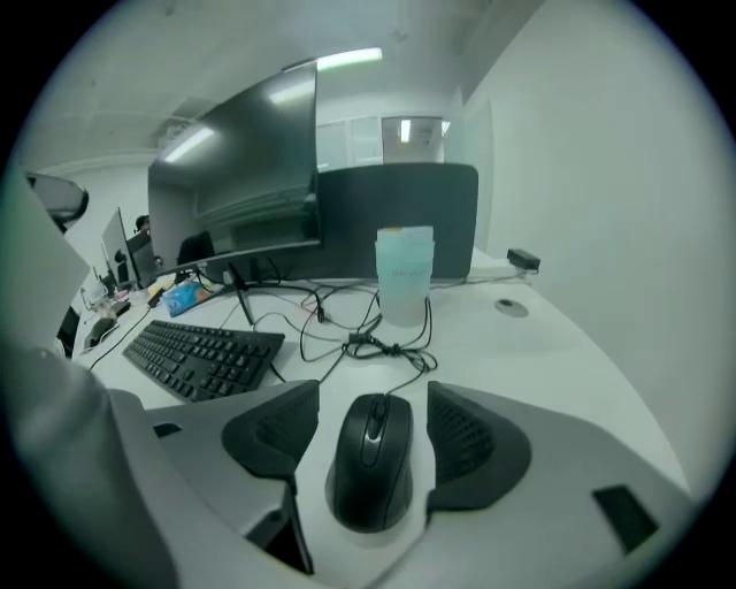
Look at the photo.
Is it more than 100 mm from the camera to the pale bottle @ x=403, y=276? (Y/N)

Y.

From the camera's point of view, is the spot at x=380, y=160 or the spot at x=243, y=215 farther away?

The spot at x=380, y=160.

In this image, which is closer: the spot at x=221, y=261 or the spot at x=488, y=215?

The spot at x=221, y=261.

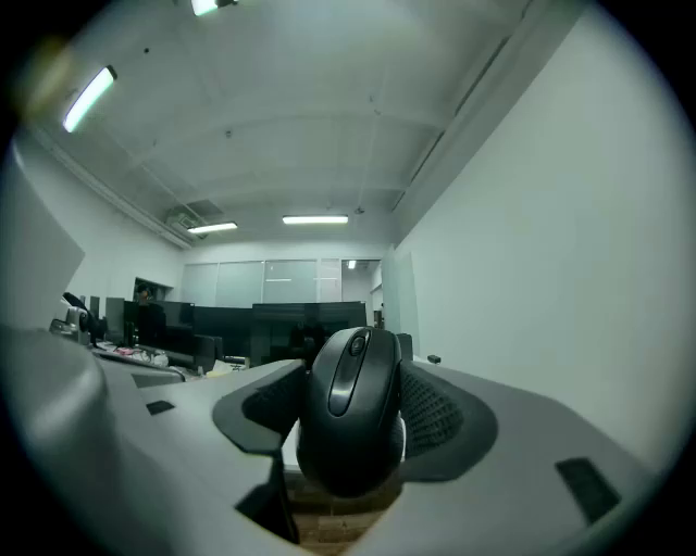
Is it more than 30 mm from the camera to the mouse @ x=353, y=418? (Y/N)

Y.

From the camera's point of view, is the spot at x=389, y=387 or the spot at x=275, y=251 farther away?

The spot at x=275, y=251.

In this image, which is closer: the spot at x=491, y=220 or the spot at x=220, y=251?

The spot at x=491, y=220.

